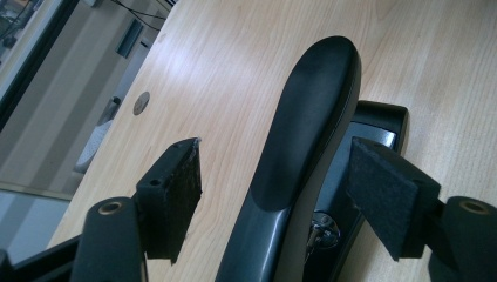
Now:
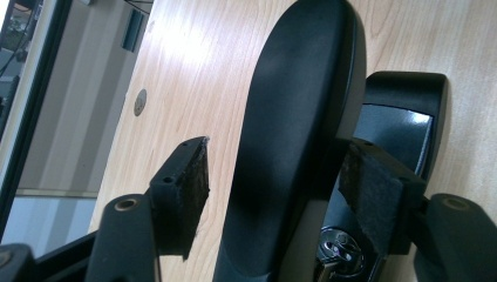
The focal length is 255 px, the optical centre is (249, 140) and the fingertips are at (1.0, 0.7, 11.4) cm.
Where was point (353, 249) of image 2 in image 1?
[332, 228]
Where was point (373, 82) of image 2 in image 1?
[358, 107]
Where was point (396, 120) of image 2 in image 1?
[372, 134]
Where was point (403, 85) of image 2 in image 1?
[378, 111]
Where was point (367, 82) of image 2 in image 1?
[357, 104]
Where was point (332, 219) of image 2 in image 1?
[318, 205]
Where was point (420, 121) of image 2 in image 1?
[388, 136]
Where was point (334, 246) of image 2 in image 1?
[317, 224]
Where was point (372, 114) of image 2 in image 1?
[355, 129]
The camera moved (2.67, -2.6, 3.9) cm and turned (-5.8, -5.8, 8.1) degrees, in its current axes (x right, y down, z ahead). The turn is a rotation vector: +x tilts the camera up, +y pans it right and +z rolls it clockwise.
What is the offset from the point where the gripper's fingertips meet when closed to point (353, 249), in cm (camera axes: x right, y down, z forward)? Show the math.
Same point in image 1: (332, 228)
Lens distortion: small
Without the rotation = (332, 228) rotated by (5.8, 5.8, -8.1) degrees = (369, 189)
Disparity in y = 189 - 249 = -60 px
Pixels from centre = 189 - 140 = 49 px
Depth = (focal length * move down - pixels from centre * move ahead) / disparity = (255 * (-2.6) - 49 * 3.9) / (-60) = (-663 - 191.1) / (-60) = -854.1 / (-60) = 14.2 cm
Right of the camera = (x - centre x) * depth / focal length = (353 - 249) * 14.2 / 255 = 5.8 cm
Down from the camera = (y - centre y) * depth / focal length = (249 - 140) * 14.2 / 255 = 6.1 cm
Offset = (right, down, depth) - fingertips = (5.8, 6.1, 14.2) - (1.0, 0.7, 11.4) = (4.8, 5.4, 2.8) cm
Between the fingers? no
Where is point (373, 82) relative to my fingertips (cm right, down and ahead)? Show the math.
Same point in image 1: (358, 107)
Lens distortion: small
Without the rotation = (358, 107) rotated by (5.8, 5.8, -8.1) degrees = (385, 60)
Disparity in y = 60 - 82 = -22 px
Pixels from centre = 60 - 140 = -80 px
Depth = (focal length * move down - pixels from centre * move ahead) / disparity = (255 * (-2.6) - (-80) * 3.9) / (-22) = (-663 - (-312)) / (-22) = -351 / (-22) = 16.0 cm
Right of the camera = (x - centre x) * depth / focal length = (373 - 249) * 16.0 / 255 = 7.8 cm
Down from the camera = (y - centre y) * depth / focal length = (82 - 140) * 16.0 / 255 = -3.6 cm
Offset = (right, down, depth) - fingertips = (7.8, -3.6, 16.0) - (1.0, 0.7, 11.4) = (6.8, -4.3, 4.6) cm
Between the fingers? no
